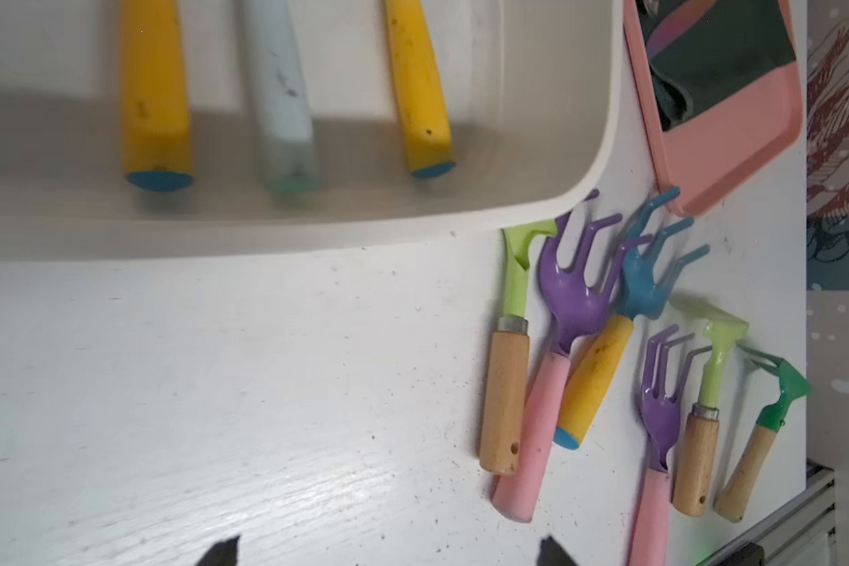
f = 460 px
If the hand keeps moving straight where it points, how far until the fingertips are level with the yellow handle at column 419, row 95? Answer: 19.3 centimetres.
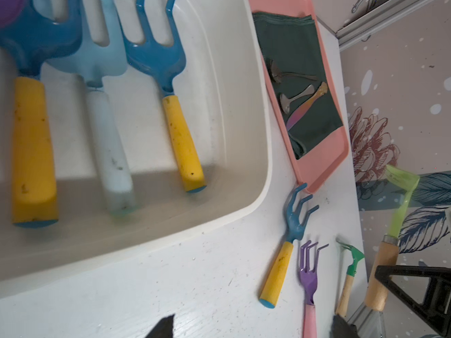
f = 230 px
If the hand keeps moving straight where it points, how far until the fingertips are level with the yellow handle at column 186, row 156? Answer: 18.2 centimetres.
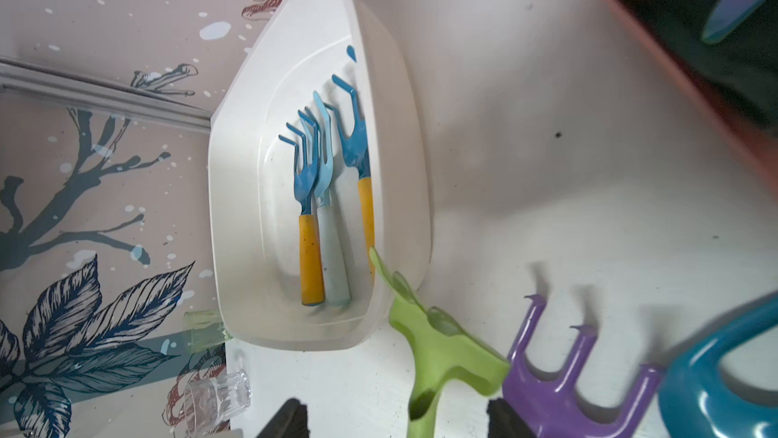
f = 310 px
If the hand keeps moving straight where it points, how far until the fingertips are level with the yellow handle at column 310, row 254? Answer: 25.7 centimetres.
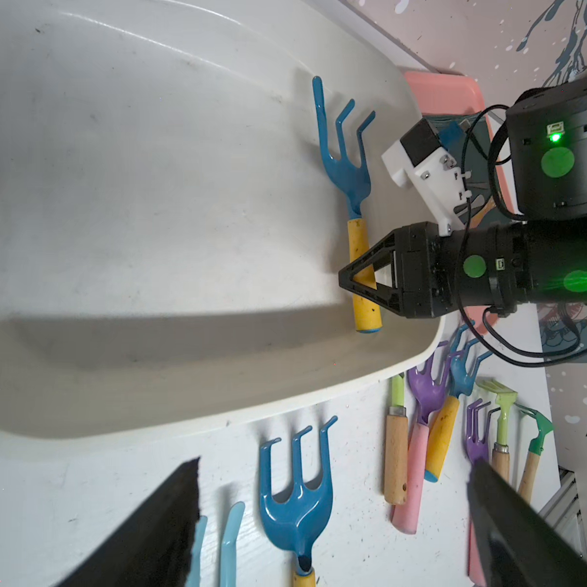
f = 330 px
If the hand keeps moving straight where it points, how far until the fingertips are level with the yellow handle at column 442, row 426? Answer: 22.5 centimetres.
